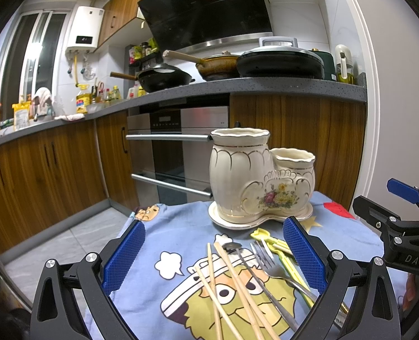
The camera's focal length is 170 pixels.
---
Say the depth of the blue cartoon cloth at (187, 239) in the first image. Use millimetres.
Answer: 240
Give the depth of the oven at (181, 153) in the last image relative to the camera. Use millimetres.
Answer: 692
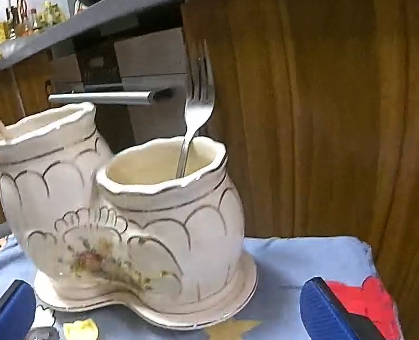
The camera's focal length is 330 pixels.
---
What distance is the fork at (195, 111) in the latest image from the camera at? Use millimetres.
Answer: 226
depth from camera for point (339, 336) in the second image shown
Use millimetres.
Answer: 80
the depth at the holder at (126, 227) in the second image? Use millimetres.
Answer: 176
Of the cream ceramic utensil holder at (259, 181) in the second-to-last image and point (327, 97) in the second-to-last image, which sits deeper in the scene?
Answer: point (327, 97) in the second-to-last image
